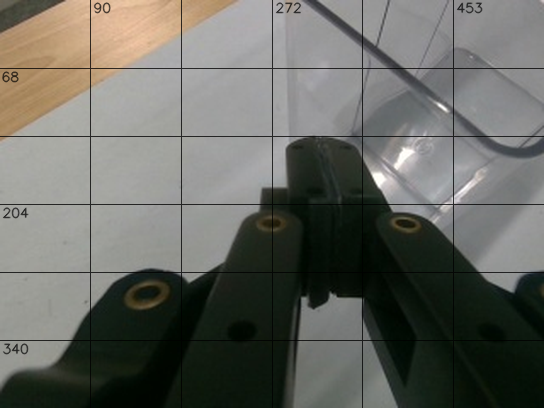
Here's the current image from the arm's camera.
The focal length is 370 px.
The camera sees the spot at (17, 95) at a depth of 0.219 metres.
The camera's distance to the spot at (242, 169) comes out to 0.175 metres.
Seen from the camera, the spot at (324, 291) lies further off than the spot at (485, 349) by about 0.041 metres.
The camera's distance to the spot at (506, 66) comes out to 0.193 metres.
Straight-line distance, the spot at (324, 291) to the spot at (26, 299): 0.133 metres.
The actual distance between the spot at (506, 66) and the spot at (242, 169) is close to 0.154 metres.
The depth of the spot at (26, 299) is 0.157 metres.
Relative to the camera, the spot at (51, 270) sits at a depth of 0.161 metres.
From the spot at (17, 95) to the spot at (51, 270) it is 0.120 metres.
